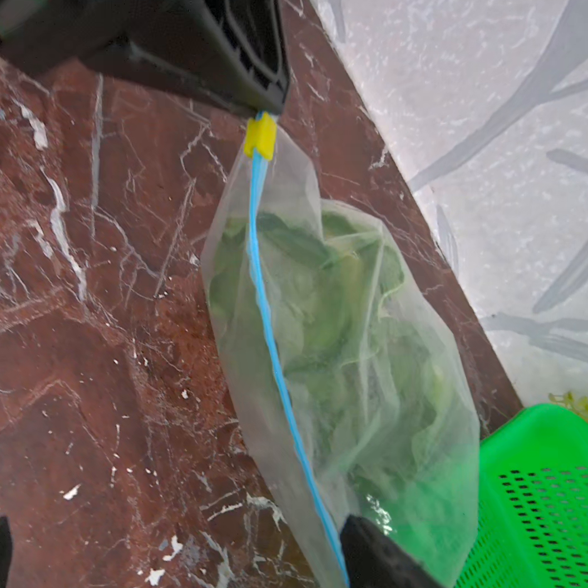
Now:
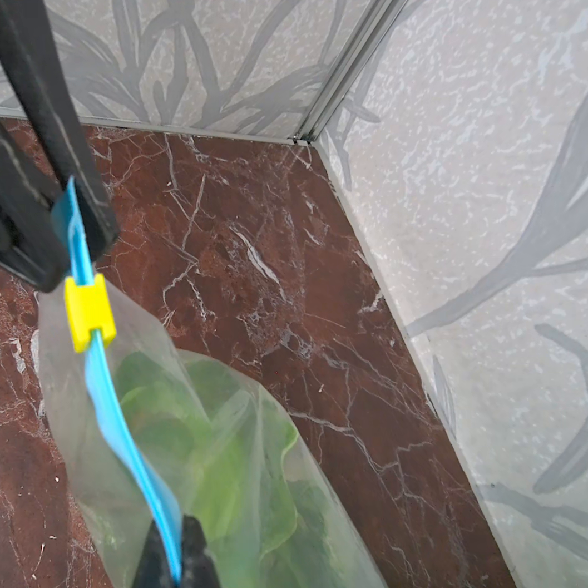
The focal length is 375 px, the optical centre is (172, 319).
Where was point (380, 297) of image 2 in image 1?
[386, 152]
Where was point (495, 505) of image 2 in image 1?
[495, 333]
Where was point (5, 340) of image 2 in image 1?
[21, 223]
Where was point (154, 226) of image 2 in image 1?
hidden
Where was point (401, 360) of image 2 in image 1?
[411, 212]
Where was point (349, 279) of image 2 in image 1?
[357, 135]
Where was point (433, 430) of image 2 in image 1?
[444, 274]
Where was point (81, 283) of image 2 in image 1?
moved
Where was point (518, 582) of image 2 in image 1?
[517, 391]
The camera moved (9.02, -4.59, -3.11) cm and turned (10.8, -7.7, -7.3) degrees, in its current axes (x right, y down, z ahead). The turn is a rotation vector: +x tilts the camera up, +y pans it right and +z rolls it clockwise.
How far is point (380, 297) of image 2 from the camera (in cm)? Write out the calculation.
Same point in image 1: (386, 152)
Lens distortion: small, but non-square pixels can throw off triangulation
Depth by eye ≈ 53.8 cm
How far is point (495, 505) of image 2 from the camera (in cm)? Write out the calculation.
Same point in image 1: (495, 333)
Lens distortion: small, but non-square pixels can throw off triangulation
Depth by eye ≈ 44.7 cm
